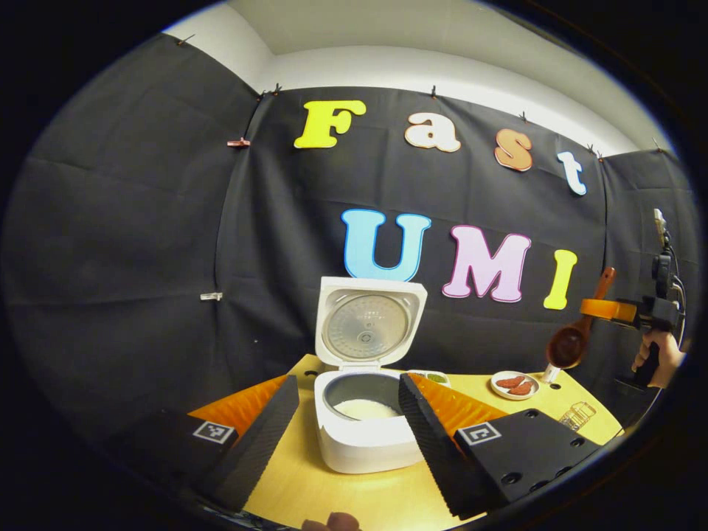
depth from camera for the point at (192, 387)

678mm

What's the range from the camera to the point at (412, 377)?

136mm

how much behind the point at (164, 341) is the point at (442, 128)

215mm

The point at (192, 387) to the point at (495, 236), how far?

1406mm

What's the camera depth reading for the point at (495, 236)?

792mm

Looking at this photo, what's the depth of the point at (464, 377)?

721mm

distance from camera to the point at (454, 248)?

832mm

